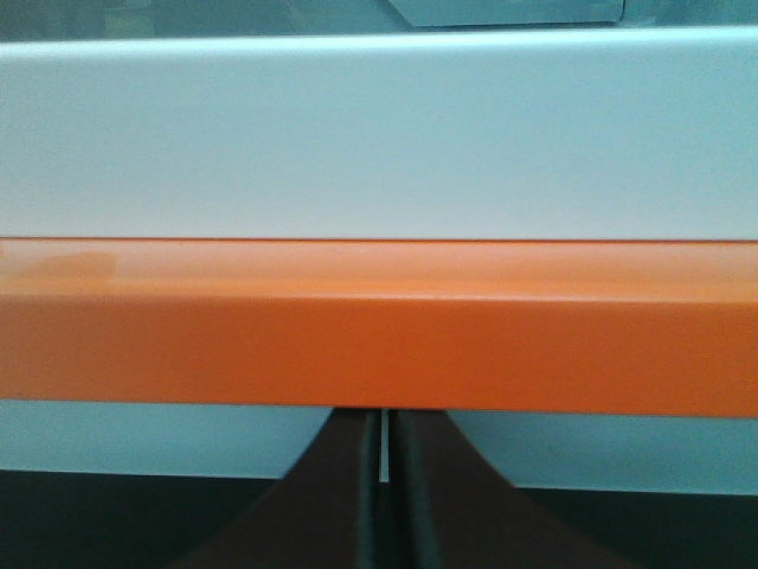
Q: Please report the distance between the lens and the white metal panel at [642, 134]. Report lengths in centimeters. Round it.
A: About 10 cm.
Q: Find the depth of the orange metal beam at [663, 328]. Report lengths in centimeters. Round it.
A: About 9 cm.
